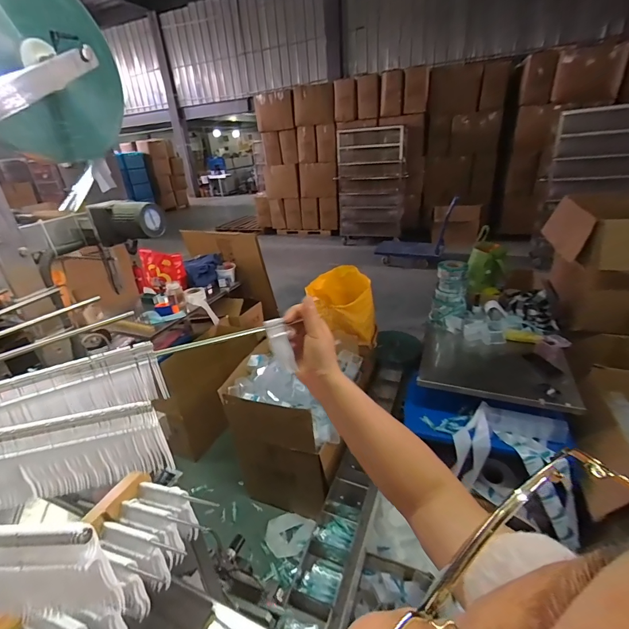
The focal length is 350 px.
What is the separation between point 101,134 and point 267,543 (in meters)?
1.576

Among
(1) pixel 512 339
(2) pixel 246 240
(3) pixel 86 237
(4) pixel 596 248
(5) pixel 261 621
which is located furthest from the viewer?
(2) pixel 246 240

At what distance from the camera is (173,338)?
2208 millimetres

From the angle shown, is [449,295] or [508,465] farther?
[449,295]

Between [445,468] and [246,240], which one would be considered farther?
[246,240]

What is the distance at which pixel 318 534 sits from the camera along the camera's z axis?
47.19 inches

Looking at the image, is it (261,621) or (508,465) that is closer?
(261,621)

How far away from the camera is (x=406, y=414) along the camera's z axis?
150.5cm

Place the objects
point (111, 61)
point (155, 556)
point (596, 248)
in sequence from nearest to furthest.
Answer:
point (155, 556), point (111, 61), point (596, 248)

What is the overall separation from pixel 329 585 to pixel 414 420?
27.11 inches

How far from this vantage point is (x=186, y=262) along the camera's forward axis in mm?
2462

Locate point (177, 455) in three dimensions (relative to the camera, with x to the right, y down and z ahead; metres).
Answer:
(-0.691, 0.711, 1.750)

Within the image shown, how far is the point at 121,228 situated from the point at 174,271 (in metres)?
1.729

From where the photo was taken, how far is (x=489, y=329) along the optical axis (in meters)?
1.723

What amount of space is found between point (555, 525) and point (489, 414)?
17.39 inches

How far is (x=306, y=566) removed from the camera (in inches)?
44.08

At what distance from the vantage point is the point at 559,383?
4.823 ft

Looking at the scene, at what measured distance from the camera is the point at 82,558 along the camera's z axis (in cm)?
19.6

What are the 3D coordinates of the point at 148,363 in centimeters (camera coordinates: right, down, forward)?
(-18.6, 5.5, 39.0)

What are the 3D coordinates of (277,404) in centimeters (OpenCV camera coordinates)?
(-14.7, 35.8, 137.9)

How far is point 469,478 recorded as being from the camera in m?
1.426

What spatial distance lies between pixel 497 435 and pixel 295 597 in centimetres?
97.2

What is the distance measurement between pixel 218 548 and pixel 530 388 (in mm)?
1365
